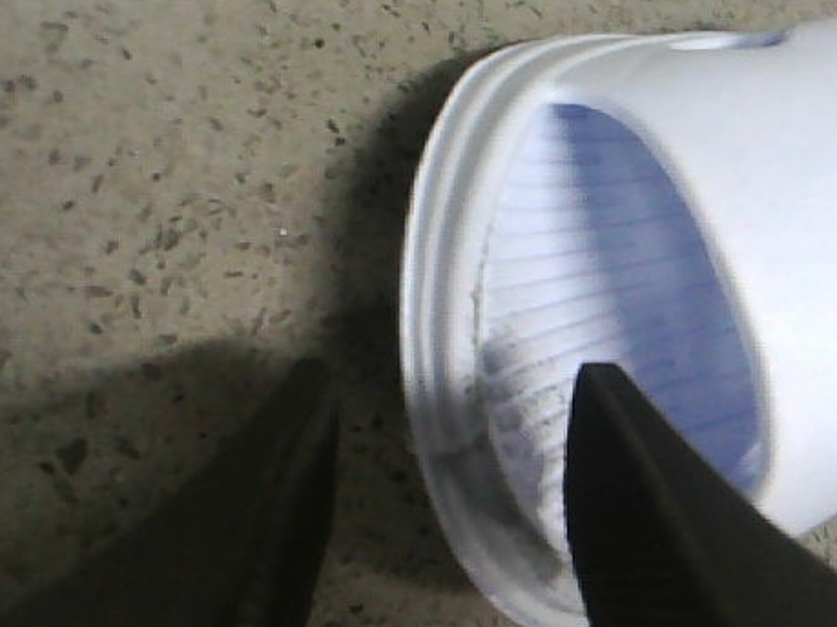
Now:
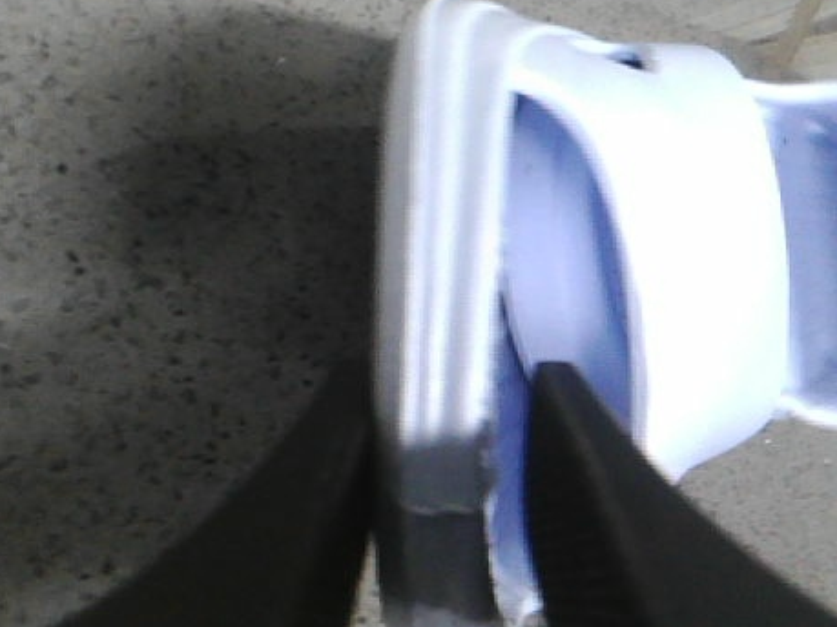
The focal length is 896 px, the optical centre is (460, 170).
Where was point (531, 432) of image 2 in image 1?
on the gripper
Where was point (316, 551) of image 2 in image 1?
on the gripper
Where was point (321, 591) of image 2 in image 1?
on the gripper
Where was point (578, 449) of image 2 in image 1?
on the gripper
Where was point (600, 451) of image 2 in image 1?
on the gripper
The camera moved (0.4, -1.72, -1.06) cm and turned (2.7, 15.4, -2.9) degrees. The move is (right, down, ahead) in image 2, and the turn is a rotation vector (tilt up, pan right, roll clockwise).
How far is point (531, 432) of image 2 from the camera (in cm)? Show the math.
Match in image 1: it moves with the camera, so can't triangulate
Estimated depth ≈ 11.4 cm
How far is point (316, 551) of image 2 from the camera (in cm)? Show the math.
Match in image 1: it moves with the camera, so can't triangulate
Estimated depth ≈ 7.2 cm
